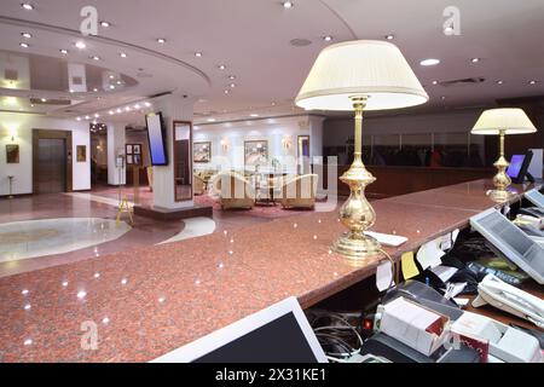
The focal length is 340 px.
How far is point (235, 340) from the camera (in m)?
0.628
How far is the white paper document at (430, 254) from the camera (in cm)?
149.0
